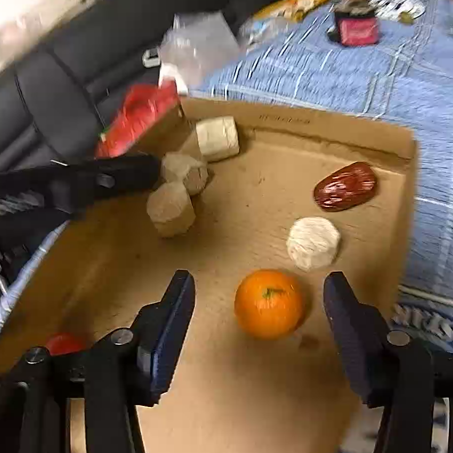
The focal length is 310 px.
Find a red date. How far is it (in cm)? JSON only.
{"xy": [344, 186], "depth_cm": 18.4}
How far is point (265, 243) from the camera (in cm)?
19.2
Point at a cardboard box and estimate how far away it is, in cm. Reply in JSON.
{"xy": [362, 132], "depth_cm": 20.0}
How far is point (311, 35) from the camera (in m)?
0.371
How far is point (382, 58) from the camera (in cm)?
29.1
